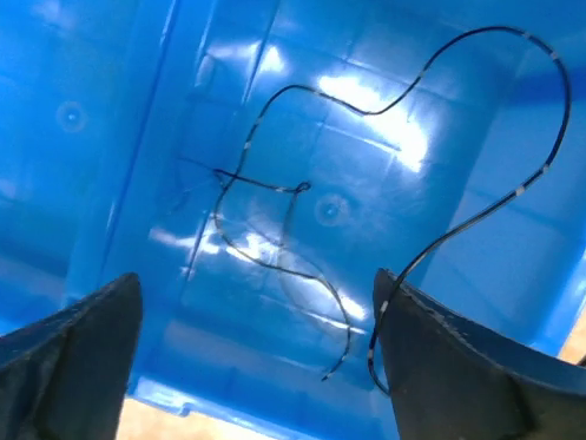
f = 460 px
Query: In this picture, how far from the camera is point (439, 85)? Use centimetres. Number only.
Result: 24.1
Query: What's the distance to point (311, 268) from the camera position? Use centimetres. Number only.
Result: 26.4
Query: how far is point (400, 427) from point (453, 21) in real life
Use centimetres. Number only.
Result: 18.6
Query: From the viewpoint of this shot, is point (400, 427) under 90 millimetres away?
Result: nope
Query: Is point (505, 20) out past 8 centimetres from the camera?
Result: yep
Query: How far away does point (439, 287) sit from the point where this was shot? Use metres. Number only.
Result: 0.237
